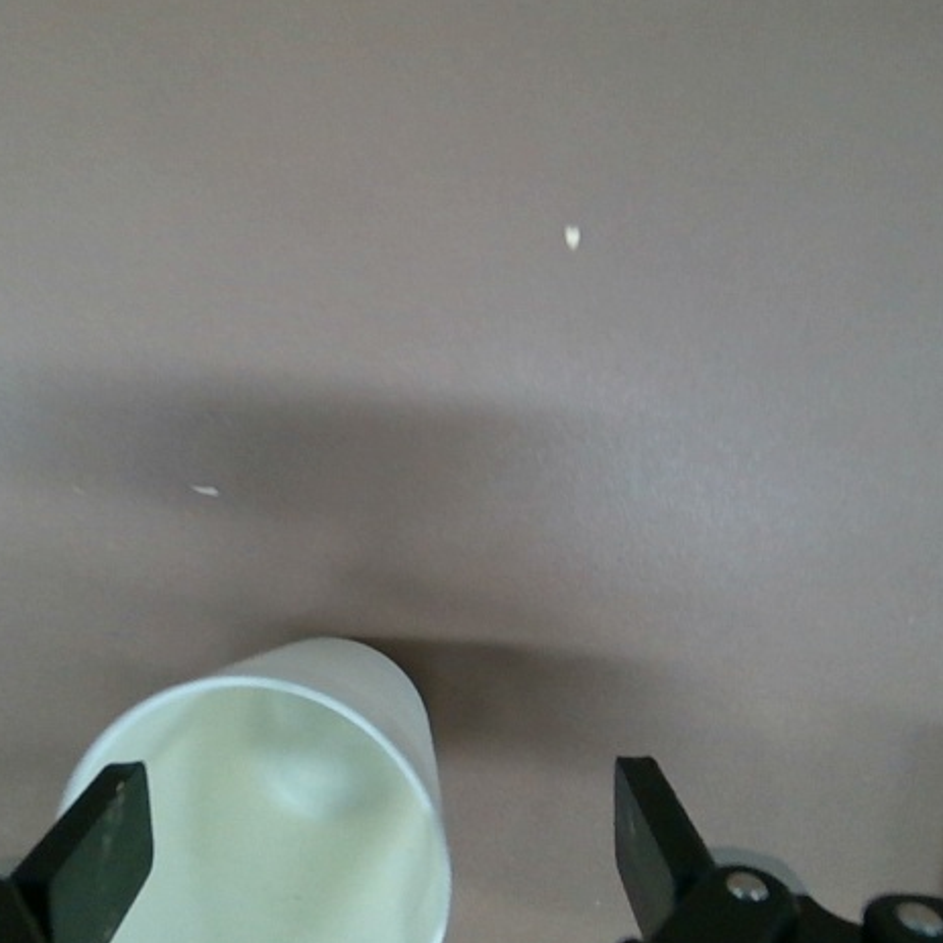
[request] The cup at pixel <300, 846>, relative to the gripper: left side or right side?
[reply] Left.
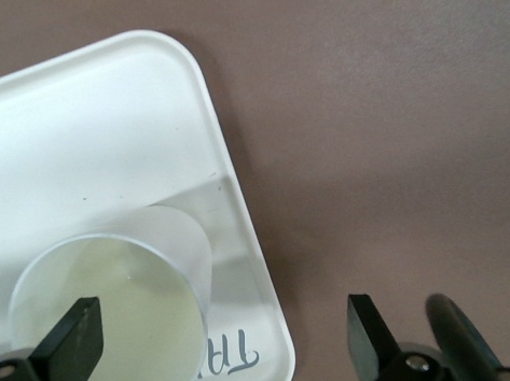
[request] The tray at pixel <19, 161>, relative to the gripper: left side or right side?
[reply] Left.
